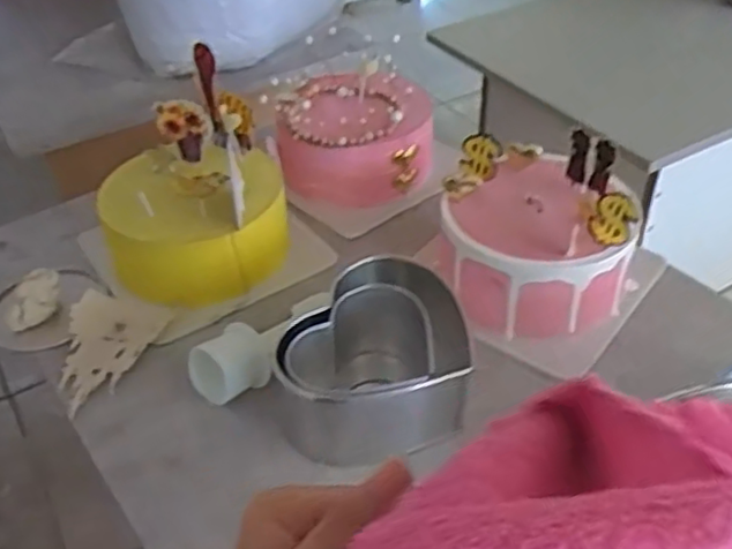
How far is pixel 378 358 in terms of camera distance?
0.672m

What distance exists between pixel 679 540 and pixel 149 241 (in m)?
0.599

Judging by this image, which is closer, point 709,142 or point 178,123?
point 178,123

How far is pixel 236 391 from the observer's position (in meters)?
0.637

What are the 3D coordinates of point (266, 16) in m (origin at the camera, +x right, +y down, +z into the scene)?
(-0.146, -0.378, 1.125)

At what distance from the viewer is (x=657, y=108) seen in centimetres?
157.7

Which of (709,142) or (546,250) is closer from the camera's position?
(546,250)

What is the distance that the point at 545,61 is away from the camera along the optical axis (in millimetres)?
1485

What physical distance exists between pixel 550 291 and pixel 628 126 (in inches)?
42.28

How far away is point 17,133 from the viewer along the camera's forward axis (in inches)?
43.85

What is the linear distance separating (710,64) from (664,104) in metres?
0.113

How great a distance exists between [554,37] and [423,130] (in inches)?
29.09

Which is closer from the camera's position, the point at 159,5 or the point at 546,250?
the point at 546,250

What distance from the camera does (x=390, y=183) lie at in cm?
84.5

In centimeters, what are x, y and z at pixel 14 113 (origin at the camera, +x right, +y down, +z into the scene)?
(-51.7, -23.7, 112.8)

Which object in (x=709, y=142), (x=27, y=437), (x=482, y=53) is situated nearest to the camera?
(x=709, y=142)

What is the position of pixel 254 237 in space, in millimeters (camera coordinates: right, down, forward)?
(-106, -36, 733)

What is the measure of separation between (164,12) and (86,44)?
6.17 inches

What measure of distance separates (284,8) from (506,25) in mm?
465

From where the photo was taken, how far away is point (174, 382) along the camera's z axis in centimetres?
67.2

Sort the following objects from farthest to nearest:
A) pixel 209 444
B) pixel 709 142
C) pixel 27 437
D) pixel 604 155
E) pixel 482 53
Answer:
pixel 482 53 → pixel 27 437 → pixel 709 142 → pixel 604 155 → pixel 209 444

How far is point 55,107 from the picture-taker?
3.679 ft

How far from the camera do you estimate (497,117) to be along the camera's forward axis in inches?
52.65
